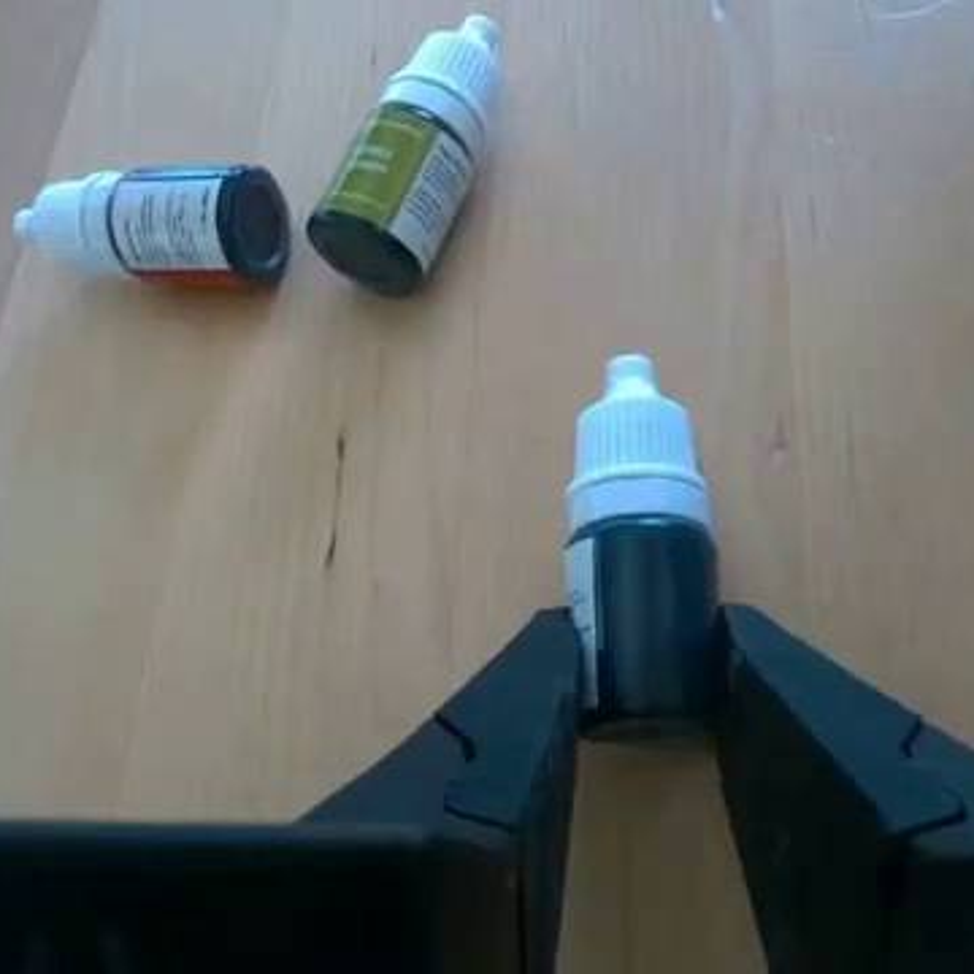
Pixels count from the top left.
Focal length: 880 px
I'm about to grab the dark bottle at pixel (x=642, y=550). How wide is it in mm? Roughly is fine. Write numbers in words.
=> sixteen millimetres
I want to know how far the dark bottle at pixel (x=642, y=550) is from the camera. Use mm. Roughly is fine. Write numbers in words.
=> ninety-three millimetres
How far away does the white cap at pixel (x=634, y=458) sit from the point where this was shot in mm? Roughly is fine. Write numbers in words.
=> ninety-nine millimetres
